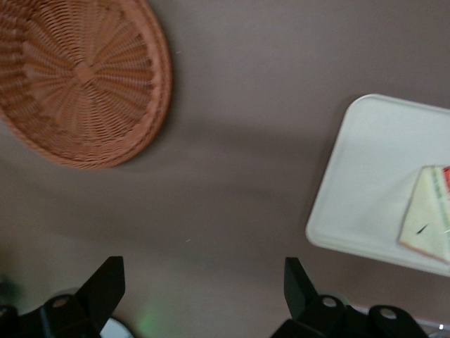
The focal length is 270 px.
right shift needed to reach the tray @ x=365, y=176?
yep
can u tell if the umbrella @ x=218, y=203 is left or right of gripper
The camera can't see the umbrella from here.
